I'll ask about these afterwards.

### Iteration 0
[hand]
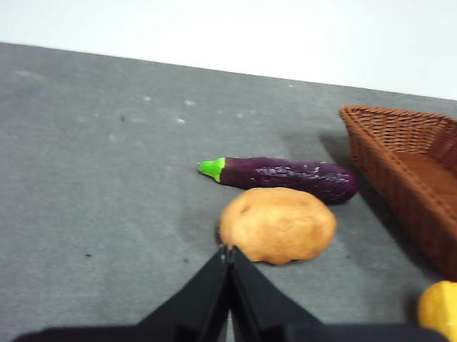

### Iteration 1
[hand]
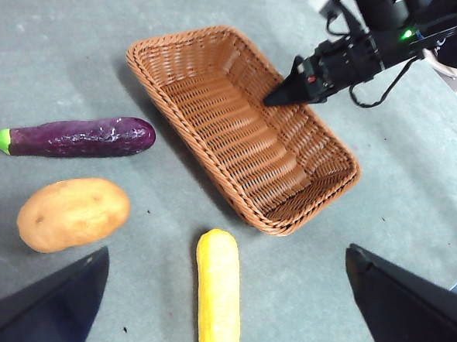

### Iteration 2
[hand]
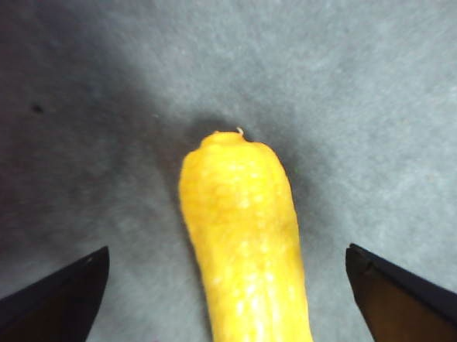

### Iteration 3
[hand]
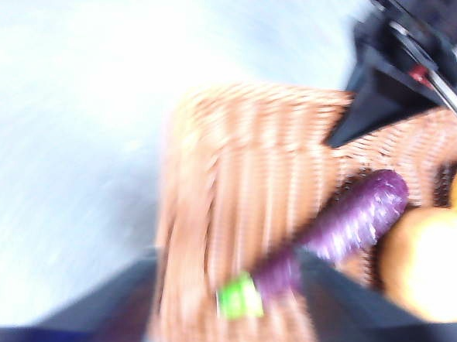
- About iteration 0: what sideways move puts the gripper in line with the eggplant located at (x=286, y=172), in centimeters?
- Probably 5.9 centimeters right.
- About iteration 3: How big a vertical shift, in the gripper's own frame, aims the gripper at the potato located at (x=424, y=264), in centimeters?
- Target offset 7.8 centimeters down.
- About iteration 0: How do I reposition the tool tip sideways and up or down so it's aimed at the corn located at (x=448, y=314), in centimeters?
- I'd say 14.6 centimeters right and 9.0 centimeters down.
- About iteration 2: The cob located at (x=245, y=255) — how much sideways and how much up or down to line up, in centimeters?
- About 0.6 centimeters right and 0.5 centimeters up.
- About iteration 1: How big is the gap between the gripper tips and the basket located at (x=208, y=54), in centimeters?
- Approximately 44.9 centimeters.
